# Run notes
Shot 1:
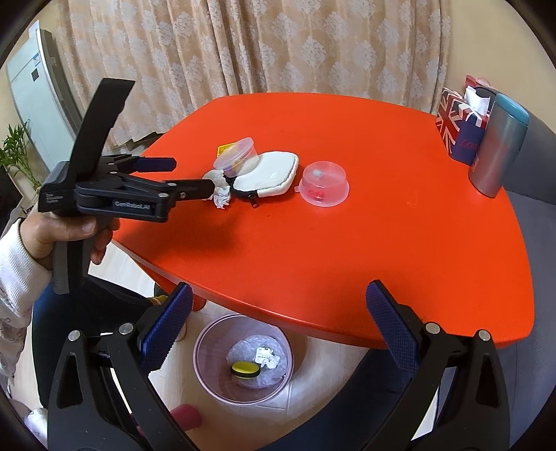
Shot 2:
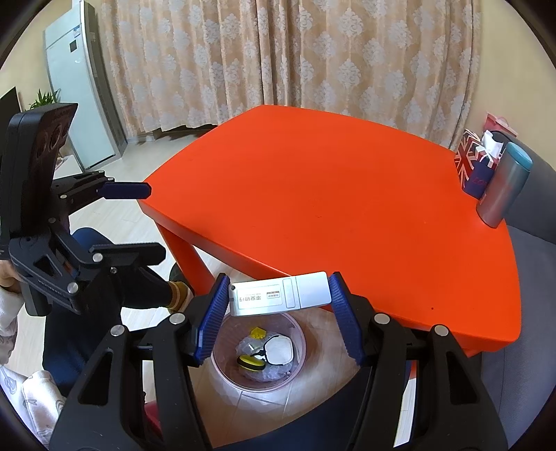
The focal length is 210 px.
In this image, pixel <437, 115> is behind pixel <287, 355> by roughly 41.3 centimeters.
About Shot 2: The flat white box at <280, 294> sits 11.3 centimeters from the camera.
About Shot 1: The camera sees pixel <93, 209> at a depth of 11.4 centimeters.
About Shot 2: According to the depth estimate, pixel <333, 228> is 27.1 centimeters from the camera.
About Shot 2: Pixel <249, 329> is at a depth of 56.2 centimeters.
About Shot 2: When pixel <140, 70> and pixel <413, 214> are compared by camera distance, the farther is pixel <140, 70>.
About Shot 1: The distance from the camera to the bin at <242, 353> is 51.5 centimeters.
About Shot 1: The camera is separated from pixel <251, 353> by 51.6 centimeters.
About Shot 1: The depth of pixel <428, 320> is 14.0 centimeters.
